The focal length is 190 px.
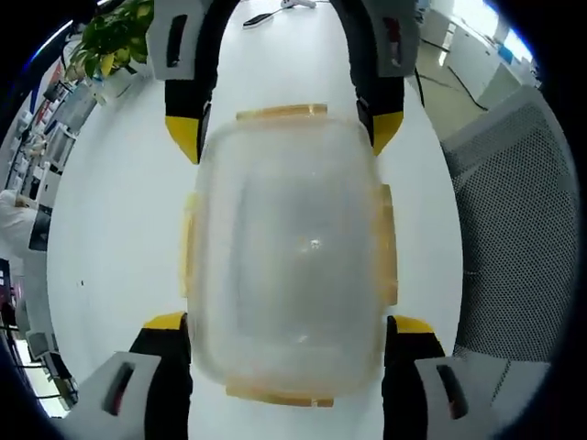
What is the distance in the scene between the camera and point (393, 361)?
0.198ft

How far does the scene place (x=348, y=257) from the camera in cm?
14.3

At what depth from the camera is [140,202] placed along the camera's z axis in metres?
0.21

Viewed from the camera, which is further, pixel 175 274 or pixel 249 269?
pixel 175 274

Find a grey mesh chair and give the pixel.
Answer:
(515,229)

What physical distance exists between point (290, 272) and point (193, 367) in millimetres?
162

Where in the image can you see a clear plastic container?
(288, 257)

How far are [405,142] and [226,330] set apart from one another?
0.863 feet

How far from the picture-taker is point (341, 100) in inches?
7.79

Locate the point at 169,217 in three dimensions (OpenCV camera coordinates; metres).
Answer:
(-0.141, -0.011, 0.194)

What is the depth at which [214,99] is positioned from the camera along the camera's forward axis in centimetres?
22.8

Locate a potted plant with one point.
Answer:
(115,41)

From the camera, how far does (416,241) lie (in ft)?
0.51

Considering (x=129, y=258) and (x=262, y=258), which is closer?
(x=262, y=258)

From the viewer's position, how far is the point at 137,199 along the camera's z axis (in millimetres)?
210

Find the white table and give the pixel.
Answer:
(109, 229)

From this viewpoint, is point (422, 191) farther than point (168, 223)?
No

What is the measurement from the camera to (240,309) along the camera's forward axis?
14.7cm

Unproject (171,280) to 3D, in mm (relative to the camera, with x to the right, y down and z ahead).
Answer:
(-130, 59, 178)

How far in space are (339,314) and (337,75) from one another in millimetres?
296

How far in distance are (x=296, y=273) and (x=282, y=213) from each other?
0.05 metres
